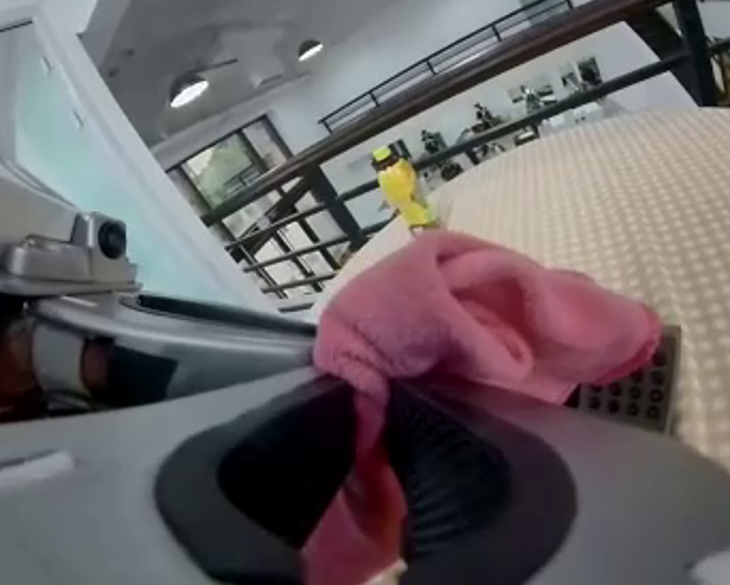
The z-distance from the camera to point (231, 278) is one hundred seventy-two centimetres.
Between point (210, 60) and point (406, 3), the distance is three hundred ninety-four centimetres.
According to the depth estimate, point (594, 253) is thirty-eight centimetres from the camera.
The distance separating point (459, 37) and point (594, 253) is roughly six hundred seventy-seven centimetres.
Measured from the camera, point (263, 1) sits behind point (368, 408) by three hundred sixty-four centimetres.
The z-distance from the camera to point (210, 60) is three hundred seventy-eight centimetres.
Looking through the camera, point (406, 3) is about four hundred fifty-seven centimetres away.
